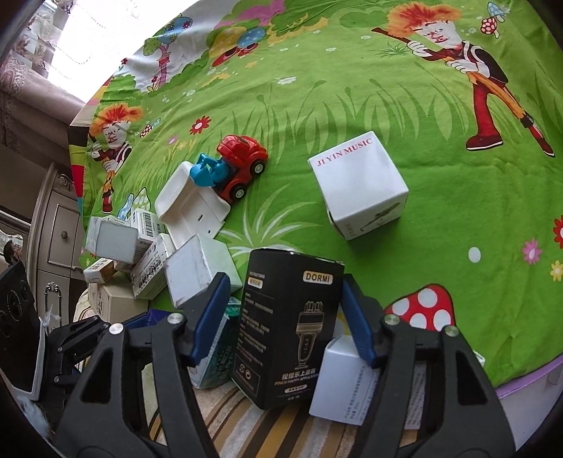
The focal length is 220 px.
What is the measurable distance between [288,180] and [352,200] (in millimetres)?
76

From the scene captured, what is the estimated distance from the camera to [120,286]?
0.185 meters

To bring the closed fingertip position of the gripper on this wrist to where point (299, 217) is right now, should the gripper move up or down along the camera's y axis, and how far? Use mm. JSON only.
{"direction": "up", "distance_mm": 38}

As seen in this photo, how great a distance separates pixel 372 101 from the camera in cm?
15.5

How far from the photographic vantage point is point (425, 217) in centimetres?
11.6

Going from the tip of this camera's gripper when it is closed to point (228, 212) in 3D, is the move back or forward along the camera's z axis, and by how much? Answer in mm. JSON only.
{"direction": "forward", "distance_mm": 46}

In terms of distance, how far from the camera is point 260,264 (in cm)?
10.9

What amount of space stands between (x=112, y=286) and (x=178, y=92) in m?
0.363

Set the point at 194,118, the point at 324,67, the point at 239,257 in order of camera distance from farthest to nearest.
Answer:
the point at 194,118, the point at 324,67, the point at 239,257

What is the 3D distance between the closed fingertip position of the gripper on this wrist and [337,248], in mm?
38

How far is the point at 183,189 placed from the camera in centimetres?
18.5

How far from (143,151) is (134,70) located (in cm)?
28.0

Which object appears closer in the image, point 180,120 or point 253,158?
point 253,158

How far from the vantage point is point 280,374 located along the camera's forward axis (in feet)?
0.271

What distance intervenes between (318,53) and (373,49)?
68 millimetres

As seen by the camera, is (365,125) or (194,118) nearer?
(365,125)

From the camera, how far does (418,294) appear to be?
105 mm

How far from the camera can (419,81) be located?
14.1 cm

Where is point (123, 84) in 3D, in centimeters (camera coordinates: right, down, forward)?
(-38.8, -32.3, 33.5)

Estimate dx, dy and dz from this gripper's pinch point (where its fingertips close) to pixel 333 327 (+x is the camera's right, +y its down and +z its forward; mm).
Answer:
(25, 21, -26)

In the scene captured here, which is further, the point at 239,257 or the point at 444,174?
the point at 239,257

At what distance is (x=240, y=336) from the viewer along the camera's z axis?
0.346ft

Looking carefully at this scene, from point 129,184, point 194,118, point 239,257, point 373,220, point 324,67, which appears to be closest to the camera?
point 373,220

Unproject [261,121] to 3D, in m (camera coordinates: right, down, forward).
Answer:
(-0.022, -0.096, 0.198)

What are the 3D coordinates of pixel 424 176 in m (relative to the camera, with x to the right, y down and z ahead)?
(0.094, -0.028, 0.122)

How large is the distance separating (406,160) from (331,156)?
65 millimetres

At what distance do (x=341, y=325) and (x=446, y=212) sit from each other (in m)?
0.097
